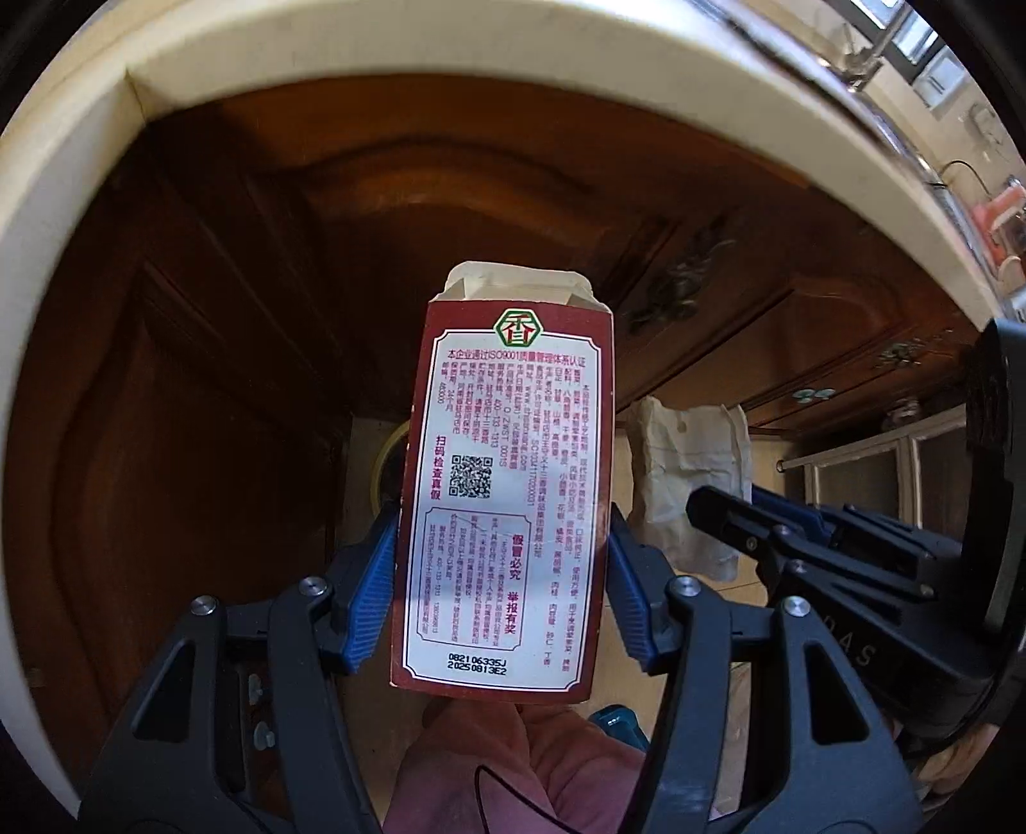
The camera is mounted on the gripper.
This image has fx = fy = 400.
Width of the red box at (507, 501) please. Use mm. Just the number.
55
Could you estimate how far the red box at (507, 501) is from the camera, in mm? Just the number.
101
